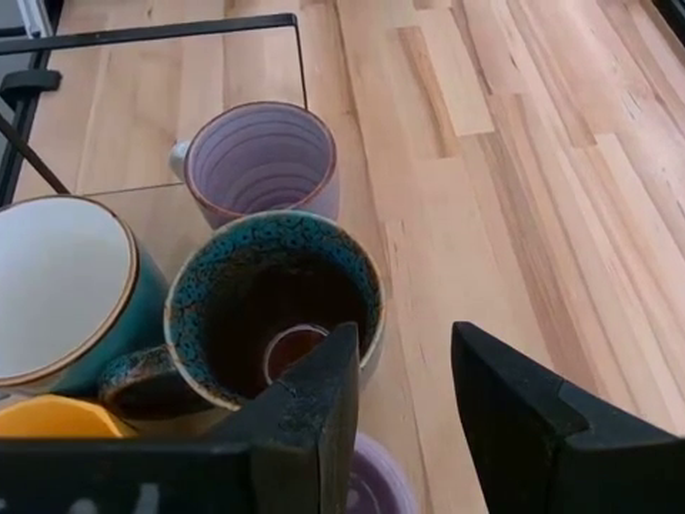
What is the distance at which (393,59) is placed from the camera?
1.714ft

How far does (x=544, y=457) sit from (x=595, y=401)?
12mm

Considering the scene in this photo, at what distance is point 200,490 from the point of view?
3.6cm

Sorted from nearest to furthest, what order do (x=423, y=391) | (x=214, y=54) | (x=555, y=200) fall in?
(x=423, y=391) < (x=555, y=200) < (x=214, y=54)

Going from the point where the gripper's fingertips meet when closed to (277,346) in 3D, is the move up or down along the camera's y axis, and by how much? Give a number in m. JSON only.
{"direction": "down", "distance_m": 0.040}

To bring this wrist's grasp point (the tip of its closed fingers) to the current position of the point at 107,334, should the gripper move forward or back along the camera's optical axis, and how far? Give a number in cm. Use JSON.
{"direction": "forward", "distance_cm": 9.6}

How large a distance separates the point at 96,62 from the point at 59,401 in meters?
0.466

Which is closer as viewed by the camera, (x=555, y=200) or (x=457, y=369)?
(x=457, y=369)

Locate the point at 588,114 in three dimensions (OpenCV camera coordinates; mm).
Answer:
(256, -148, 469)

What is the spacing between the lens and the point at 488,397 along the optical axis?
81mm

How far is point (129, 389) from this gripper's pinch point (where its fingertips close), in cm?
15.7

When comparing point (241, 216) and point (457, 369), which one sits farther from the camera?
point (241, 216)

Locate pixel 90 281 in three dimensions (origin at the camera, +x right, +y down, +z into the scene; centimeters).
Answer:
(-11.3, 1.1, 21.3)

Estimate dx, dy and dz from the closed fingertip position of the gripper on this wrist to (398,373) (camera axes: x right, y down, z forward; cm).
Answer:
(2.7, 6.8, 23.9)

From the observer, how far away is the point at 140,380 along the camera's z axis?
210 mm

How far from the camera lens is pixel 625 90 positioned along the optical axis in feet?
1.590

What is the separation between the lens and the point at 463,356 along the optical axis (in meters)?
0.095

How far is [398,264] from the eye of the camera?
0.393 m

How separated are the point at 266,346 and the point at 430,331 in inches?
5.11

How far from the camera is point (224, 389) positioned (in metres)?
0.219

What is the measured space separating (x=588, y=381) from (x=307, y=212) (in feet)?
0.816

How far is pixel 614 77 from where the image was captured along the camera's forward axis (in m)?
0.495

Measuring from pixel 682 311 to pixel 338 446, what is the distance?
39.6cm

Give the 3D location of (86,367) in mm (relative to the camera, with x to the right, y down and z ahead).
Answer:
(-110, 48, 204)

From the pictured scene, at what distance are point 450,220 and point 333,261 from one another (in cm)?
19.9

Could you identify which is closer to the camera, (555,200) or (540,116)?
(555,200)

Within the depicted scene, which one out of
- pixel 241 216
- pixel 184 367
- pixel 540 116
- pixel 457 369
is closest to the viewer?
pixel 457 369
